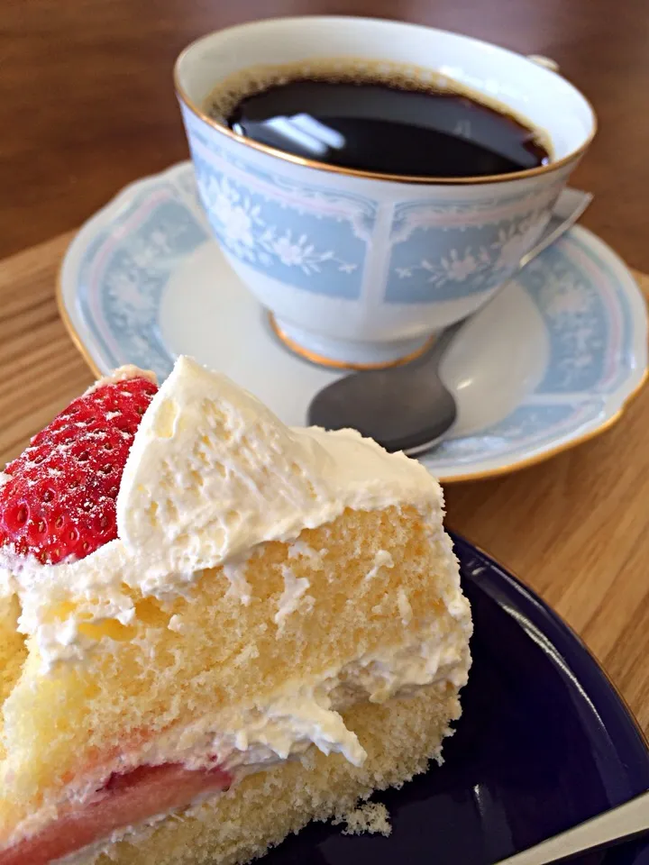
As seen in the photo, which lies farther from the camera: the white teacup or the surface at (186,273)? surface at (186,273)
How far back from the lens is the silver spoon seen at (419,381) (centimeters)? 28.9
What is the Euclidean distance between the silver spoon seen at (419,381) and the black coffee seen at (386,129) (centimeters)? 6.2
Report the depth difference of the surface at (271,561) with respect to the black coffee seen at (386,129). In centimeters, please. -9.1
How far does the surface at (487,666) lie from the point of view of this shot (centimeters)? 22.9
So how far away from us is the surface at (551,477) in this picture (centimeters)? 27.8
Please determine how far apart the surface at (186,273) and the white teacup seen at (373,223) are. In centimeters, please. 7.3
